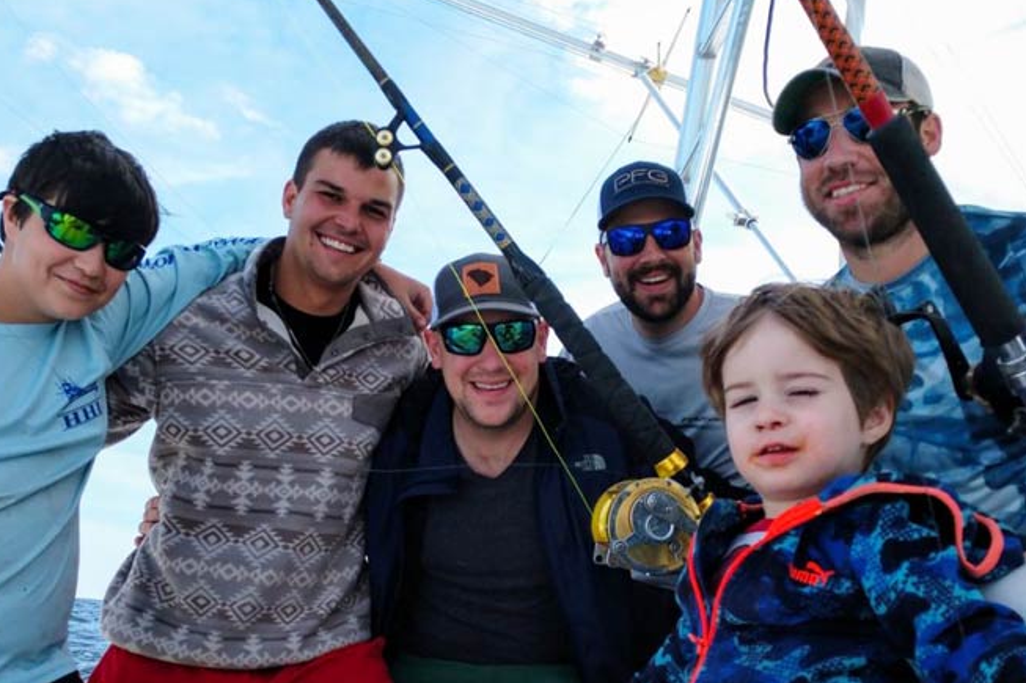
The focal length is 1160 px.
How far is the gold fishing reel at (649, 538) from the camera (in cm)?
194.9
